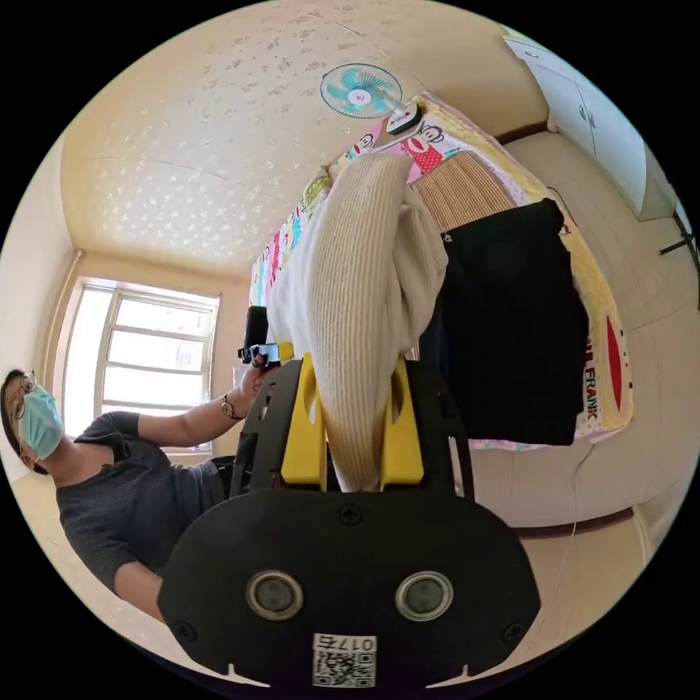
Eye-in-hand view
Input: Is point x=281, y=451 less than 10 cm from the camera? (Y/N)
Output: Y
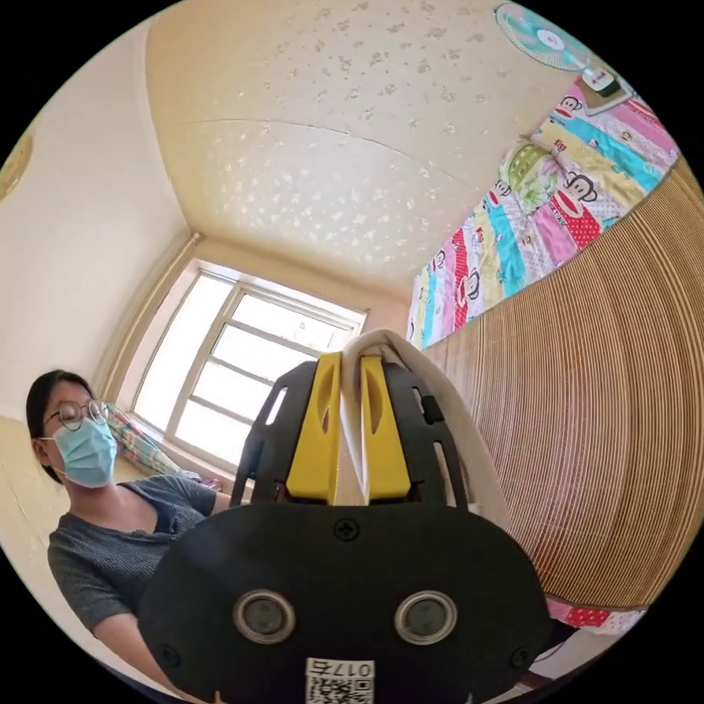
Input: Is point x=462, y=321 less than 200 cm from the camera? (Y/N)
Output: Y
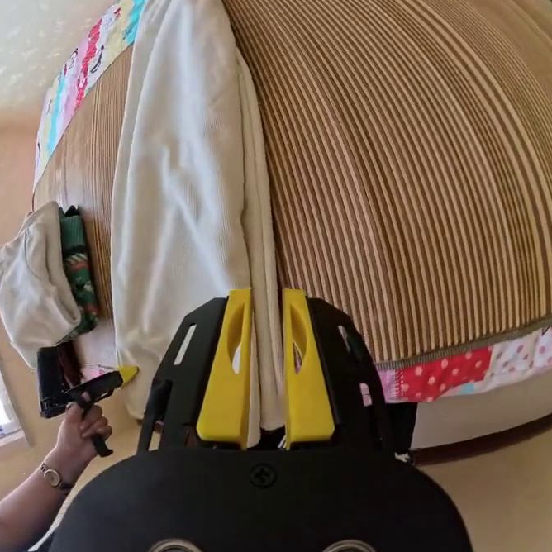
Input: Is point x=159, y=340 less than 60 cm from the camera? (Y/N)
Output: Y
